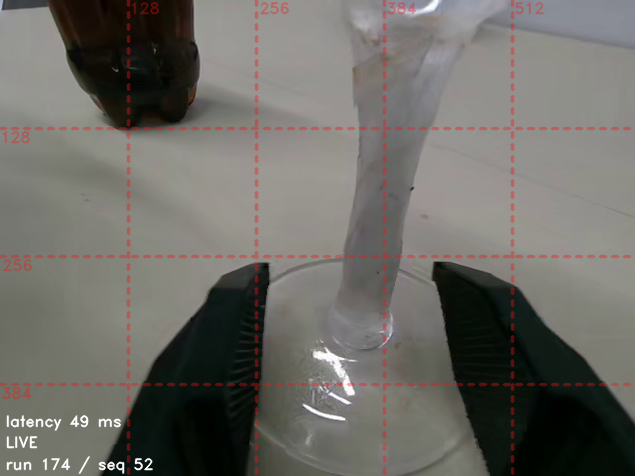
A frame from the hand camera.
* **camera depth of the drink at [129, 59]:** 205 mm
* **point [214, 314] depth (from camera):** 70 mm
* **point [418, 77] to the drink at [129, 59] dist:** 194 mm
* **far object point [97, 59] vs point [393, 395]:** Point [97, 59]
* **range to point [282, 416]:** 92 mm
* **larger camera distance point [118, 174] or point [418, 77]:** Point [118, 174]
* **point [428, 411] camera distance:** 93 mm
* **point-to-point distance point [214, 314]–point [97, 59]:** 195 mm
